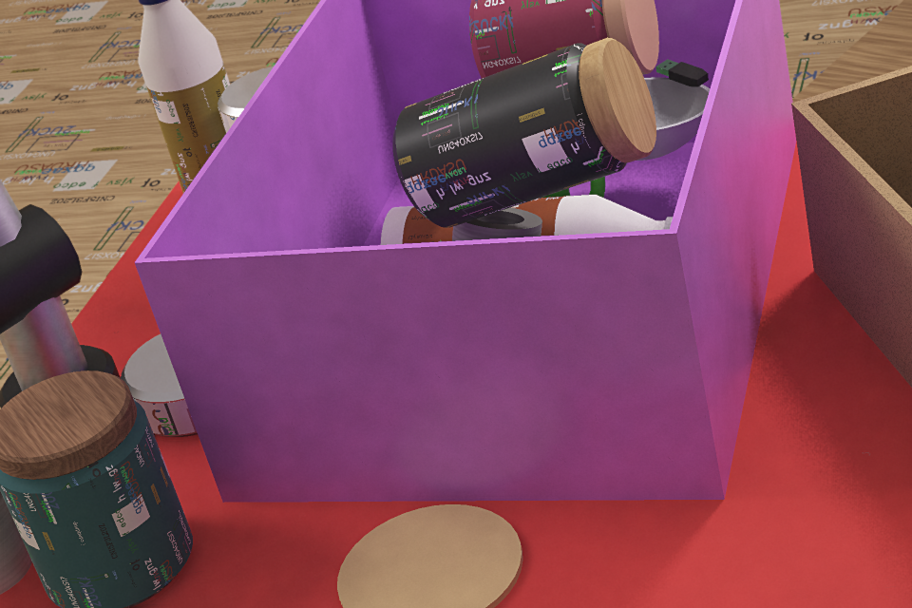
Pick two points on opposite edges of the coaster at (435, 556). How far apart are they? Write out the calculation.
Actual size ≈ 10.0 cm
Endpoints: (347, 556), (522, 556)
Size in the image = 522 − 347 = 175 px
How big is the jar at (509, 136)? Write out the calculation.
Actual size ≈ 15.1 cm
Endpoints: (398, 173), (648, 90)
Size in the image = √((648 − 398)² + (173 − 90)²) = 263 px
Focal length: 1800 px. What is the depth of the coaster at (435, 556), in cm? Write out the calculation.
Distance from the camera = focal length × actual size ÷ size in the image = 1800 × 10.0 ÷ 175 = 102.9 cm
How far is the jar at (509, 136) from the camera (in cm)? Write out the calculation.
Distance from the camera = focal length × actual size ÷ size in the image = 1800 × 15.1 ÷ 263 = 103.3 cm
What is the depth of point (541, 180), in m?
1.02
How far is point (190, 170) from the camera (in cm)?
135.4
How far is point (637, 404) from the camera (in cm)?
95.2
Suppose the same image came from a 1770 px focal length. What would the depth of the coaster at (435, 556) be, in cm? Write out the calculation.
Distance from the camera = focal length × actual size ÷ size in the image = 1770 × 10.0 ÷ 175 = 101.1 cm
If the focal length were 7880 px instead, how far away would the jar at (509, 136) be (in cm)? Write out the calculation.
Distance from the camera = focal length × actual size ÷ size in the image = 7880 × 15.1 ÷ 263 = 452.4 cm
